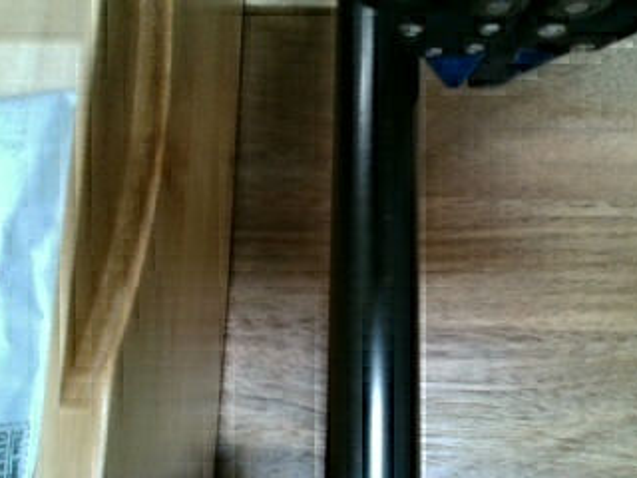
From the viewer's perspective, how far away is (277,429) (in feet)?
0.664

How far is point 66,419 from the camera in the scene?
0.110m

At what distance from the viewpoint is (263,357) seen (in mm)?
207

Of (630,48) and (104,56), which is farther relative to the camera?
(630,48)

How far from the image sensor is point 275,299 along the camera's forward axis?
21.1 centimetres

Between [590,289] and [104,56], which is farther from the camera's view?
[590,289]

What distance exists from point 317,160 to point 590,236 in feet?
0.321

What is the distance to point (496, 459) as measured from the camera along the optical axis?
0.638 ft

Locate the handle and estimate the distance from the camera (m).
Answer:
(375, 299), 0.141 m

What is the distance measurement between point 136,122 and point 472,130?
129mm

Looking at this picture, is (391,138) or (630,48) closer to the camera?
(391,138)

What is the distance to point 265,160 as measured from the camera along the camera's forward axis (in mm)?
221

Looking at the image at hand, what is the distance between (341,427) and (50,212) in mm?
105

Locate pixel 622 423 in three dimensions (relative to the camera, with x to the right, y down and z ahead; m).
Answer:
(0.097, 0.059, 0.193)

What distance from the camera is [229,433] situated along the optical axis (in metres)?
0.203

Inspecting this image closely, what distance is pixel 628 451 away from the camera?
0.628 feet

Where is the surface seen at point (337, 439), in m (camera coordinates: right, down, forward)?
(0.004, 0.045, 0.140)
